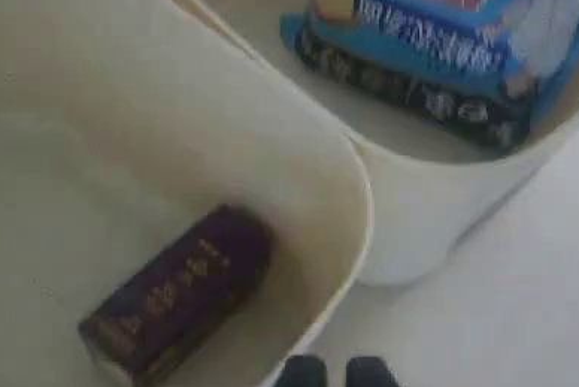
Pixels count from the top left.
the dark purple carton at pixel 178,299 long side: 9 centimetres
